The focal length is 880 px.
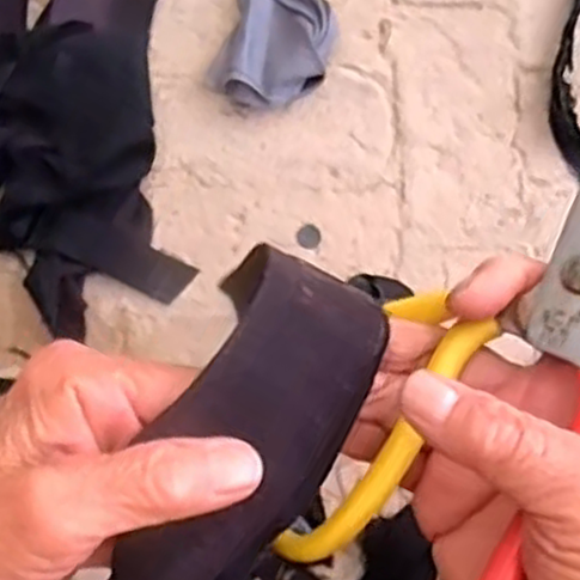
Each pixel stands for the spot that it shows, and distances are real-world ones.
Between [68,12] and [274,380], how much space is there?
696 millimetres

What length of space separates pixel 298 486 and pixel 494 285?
83mm

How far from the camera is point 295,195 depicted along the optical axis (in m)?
0.807

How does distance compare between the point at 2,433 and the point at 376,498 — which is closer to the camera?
the point at 2,433

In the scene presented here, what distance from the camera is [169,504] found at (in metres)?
0.234

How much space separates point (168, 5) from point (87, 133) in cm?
19.2

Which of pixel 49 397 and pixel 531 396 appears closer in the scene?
pixel 49 397

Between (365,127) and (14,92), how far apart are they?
324 mm

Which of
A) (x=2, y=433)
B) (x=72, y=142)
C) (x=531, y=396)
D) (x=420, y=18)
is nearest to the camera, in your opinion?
(x=2, y=433)

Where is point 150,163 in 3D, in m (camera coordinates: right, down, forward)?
(-0.128, -0.116, 0.799)

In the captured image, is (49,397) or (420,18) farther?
(420,18)

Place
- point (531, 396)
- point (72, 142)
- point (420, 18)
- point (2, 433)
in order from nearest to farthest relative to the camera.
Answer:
point (2, 433) < point (531, 396) < point (72, 142) < point (420, 18)

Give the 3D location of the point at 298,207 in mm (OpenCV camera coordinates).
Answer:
(7, -75, 805)

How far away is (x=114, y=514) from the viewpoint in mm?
229

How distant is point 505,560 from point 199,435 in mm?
90

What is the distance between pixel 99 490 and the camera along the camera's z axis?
22.8cm

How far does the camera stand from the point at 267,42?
0.824 m

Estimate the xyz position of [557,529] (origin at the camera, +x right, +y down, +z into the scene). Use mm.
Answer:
(66, 59, 220)

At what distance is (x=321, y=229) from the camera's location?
0.798 meters

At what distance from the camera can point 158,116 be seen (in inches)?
32.46

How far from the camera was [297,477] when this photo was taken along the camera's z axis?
0.252m

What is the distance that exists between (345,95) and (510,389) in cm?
60.0

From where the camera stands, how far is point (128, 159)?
78.2 cm
